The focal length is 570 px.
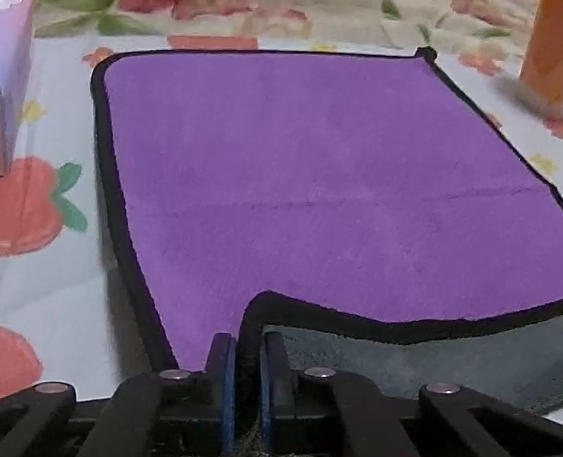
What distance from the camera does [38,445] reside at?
0.074 meters

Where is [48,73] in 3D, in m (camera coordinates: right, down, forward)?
(-0.171, -0.114, 0.378)

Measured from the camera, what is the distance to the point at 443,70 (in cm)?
47.7

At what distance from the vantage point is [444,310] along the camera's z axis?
263 mm

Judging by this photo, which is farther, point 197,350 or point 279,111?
point 279,111

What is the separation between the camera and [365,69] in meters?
0.453

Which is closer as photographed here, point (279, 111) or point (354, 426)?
point (354, 426)

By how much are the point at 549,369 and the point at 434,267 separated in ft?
0.271

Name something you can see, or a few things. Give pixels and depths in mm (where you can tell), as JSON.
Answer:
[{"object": "purple towel", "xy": [323, 176], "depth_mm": 327}, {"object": "grey underside", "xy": [459, 351]}]

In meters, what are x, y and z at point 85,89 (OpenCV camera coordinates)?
(-0.135, -0.096, 0.365)

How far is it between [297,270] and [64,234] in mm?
115

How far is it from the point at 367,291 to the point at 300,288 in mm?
33

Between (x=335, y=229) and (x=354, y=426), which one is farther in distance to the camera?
(x=335, y=229)

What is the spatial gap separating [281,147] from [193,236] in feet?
0.323

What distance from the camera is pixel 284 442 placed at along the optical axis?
0.320 feet

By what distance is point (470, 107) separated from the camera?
1.442ft

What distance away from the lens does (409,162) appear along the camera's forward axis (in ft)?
1.174

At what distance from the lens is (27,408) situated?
0.275 feet
